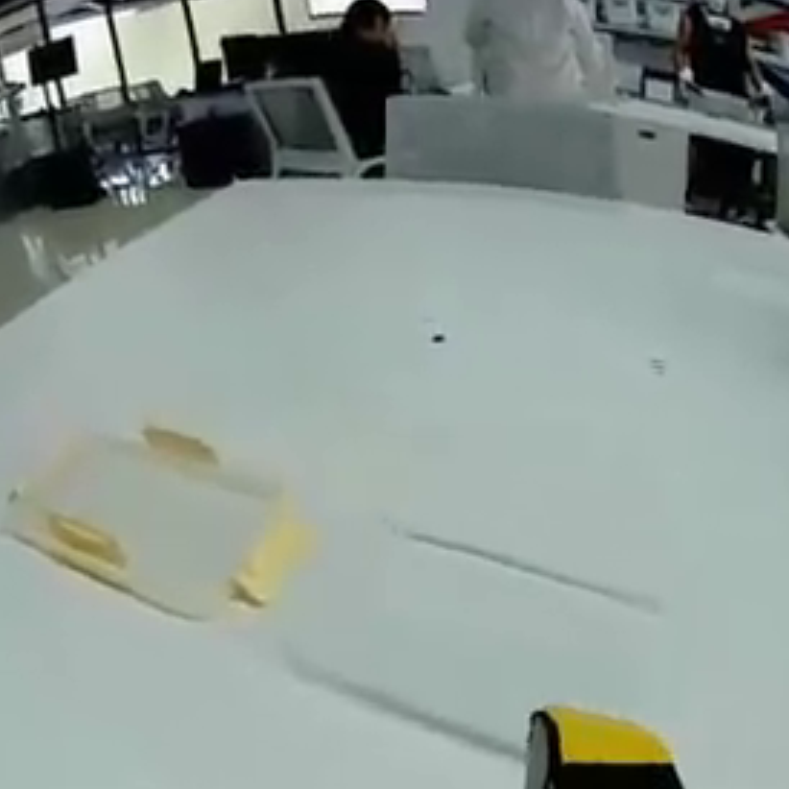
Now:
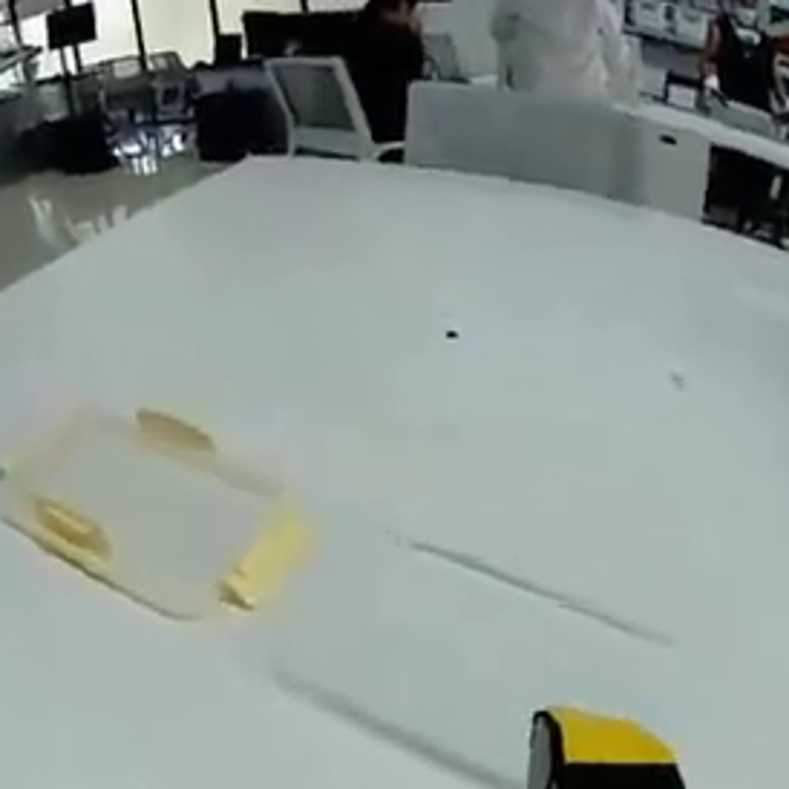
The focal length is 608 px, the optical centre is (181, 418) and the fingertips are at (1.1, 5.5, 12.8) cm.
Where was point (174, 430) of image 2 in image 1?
[178, 444]
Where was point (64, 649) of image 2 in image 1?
[83, 654]
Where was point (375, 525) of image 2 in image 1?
[374, 519]
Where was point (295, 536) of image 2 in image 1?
[292, 534]
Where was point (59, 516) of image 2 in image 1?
[73, 530]
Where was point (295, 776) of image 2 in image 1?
[312, 758]
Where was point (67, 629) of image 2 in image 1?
[85, 635]
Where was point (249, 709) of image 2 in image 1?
[263, 699]
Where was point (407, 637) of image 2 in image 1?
[411, 623]
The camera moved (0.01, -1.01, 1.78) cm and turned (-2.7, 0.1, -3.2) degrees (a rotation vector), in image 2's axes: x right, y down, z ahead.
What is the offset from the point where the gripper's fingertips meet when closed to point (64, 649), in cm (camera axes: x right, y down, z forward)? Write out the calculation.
Match in image 1: (83, 654)
Lens distortion: large, but it mostly cancels out here
Without the rotation = (83, 654) rotated by (2.7, -0.1, 3.2) degrees = (72, 616)
Parallax in y = 616 - 649 = -33 px
Pixels from centre = 616 - 418 = 198 px
Depth = (focal length · move down - pixels from centre · move ahead) / parallax = (608 · (-1.01) - 198 · 1.78) / (-33) = (-614.08 - 352.44) / (-33) = -966.52 / (-33) = 29.3 cm
Right of the camera ≈ -6.0 cm
Down from the camera ≈ 11.9 cm
Offset = (right, down, depth) - fingertips = (-6.0, 11.9, 29.3) - (1.1, 5.5, 12.8) = (-7.1, 6.4, 16.5) cm
Between the fingers? no
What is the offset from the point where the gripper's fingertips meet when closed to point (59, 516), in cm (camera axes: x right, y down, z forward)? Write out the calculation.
Match in image 1: (73, 530)
Lens distortion: small
Without the rotation = (73, 530) rotated by (2.7, -0.1, 3.2) degrees = (67, 494)
Parallax in y = 494 - 516 = -22 px
Pixels from centre = 494 - 418 = 76 px
Depth = (focal length · move down - pixels from centre · move ahead) / parallax = (608 · (-1.01) - 76 · 1.78) / (-22) = (-614.08 - 135.28) / (-22) = -749.36 / (-22) = 34.1 cm
Right of the camera ≈ -7.0 cm
Down from the camera ≈ 5.6 cm
Offset = (right, down, depth) - fingertips = (-7.0, 5.6, 34.1) - (1.1, 5.5, 12.8) = (-8.1, 0.1, 21.3) cm
Between the fingers? no
